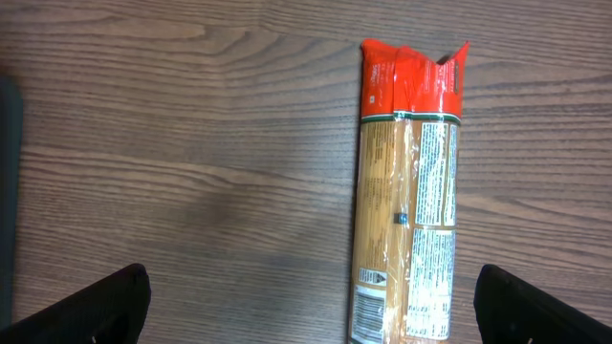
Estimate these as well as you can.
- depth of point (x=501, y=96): 27.2cm
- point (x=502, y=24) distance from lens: 27.2cm
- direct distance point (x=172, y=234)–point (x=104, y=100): 13.4cm
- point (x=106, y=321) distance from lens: 7.5cm
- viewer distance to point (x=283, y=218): 27.1cm
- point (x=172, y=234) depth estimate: 27.2cm
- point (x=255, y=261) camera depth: 27.1cm
